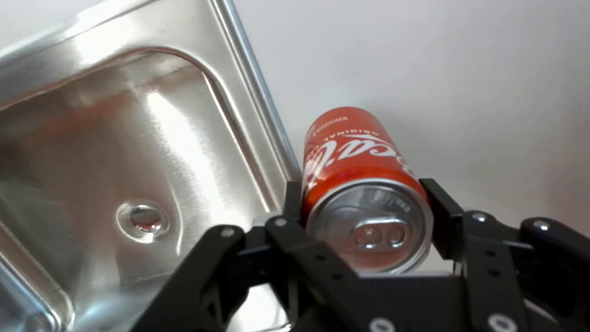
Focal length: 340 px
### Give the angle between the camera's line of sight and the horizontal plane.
64 deg

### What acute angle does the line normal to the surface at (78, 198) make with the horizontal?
86 deg

